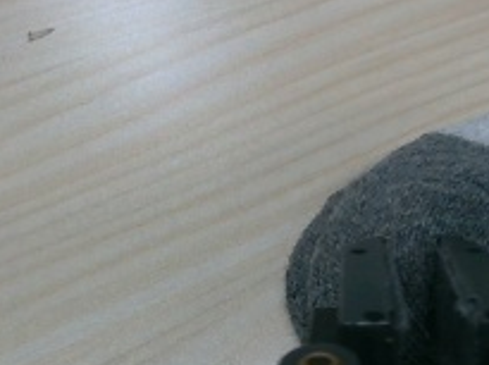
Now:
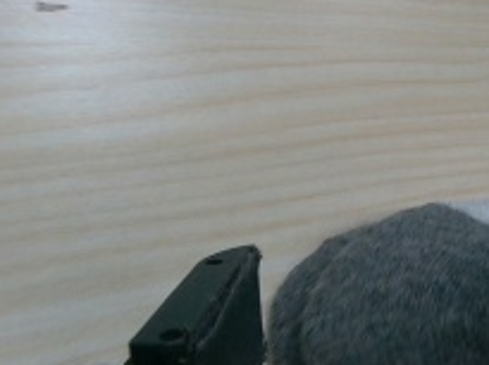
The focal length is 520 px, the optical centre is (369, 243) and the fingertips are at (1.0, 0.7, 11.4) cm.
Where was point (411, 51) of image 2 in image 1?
out of view
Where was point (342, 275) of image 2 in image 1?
[333, 239]
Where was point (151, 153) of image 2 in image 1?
[153, 151]
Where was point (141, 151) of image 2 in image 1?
[143, 151]
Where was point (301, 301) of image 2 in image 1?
[306, 271]
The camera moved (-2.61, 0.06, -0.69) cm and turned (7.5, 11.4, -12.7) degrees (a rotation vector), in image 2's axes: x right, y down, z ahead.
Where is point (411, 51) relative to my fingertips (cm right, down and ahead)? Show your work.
Same point in image 1: out of view, so can't triangulate
Depth by eye ≈ 22.4 cm
Right of the camera = (x - centre x) · depth / focal length = (411 - 369) · 22.4 / 520 = 1.8 cm
Down from the camera = (y - centre y) · depth / focal length = (51 - 243) · 22.4 / 520 = -8.3 cm
From the fingertips = (right, down, depth) - fingertips = (1.8, -8.3, 22.4) - (1.0, 0.7, 11.4) = (0.8, -9.0, 11.0) cm
Between the fingers? no
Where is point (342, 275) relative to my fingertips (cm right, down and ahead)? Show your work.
Same point in image 1: (333, 239)
Lens distortion: small
With the camera's turn undone = (333, 239) rotated by (-7.5, -11.4, 12.7) degrees = (220, 288)
Shift in x = 220 - 342 = -122 px
Pixels from centre = 220 - 369 = -149 px
Depth = (focal length · move right - pixels from centre · move ahead) / shift = (520 · (-2.61) - (-149) · (-0.69)) / (-122) = (-1357.2 - 102.81) / (-122) = -1460.01 / (-122) = 12.0 cm
Right of the camera = (x - centre x) · depth / focal length = (342 - 369) · 12.0 / 520 = -0.6 cm
Down from the camera = (y - centre y) · depth / focal length = (275 - 243) · 12.0 / 520 = 0.7 cm
From the fingertips = (right, down, depth) - fingertips = (-0.6, 0.7, 12.0) - (1.0, 0.7, 11.4) = (-1.6, 0.0, 0.6) cm
Between the fingers? maybe
